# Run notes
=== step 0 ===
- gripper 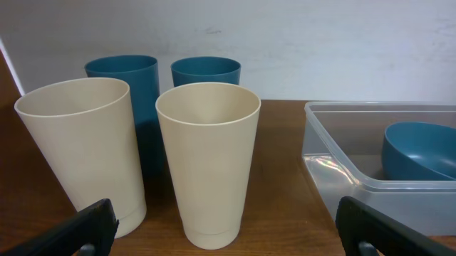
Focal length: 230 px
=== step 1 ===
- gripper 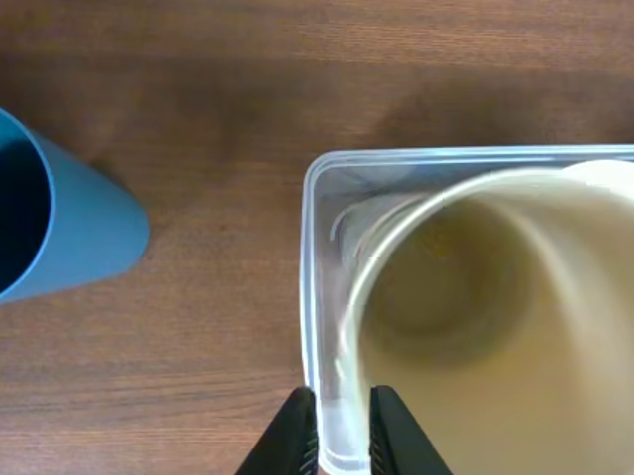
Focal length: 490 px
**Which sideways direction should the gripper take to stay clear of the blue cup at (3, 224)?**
right

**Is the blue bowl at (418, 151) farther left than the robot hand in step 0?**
Nope

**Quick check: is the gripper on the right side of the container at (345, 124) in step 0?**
Nope

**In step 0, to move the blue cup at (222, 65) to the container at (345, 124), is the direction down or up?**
down

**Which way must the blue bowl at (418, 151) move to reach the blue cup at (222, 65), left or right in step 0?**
left

